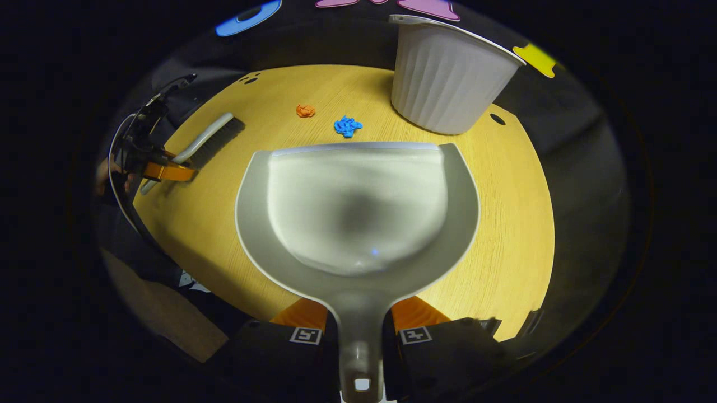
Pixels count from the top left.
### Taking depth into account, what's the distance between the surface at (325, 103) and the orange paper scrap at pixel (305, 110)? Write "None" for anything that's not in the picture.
5.8 centimeters.

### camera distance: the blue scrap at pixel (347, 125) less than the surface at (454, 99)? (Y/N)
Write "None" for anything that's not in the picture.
N.

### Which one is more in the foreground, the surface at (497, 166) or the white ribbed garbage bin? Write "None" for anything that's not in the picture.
The white ribbed garbage bin.

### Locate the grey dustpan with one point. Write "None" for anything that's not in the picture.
(357, 207)

